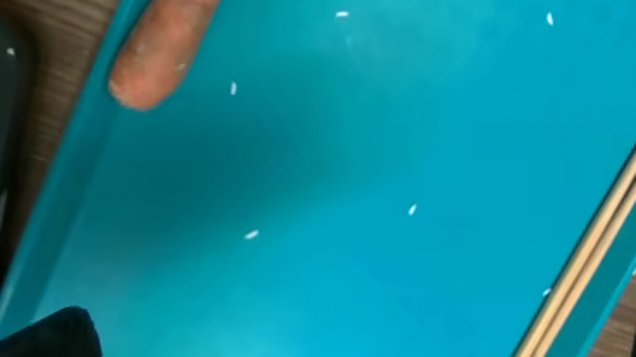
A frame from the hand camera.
- Looking at this frame, should the TCP go left to align with the orange carrot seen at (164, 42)?
- Yep
- Looking at this frame, should the TCP go left to align with the teal tray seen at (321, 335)?
- Yep
- Along the approach axis only, how far from the fingertips to the orange carrot?
- 15.7 cm
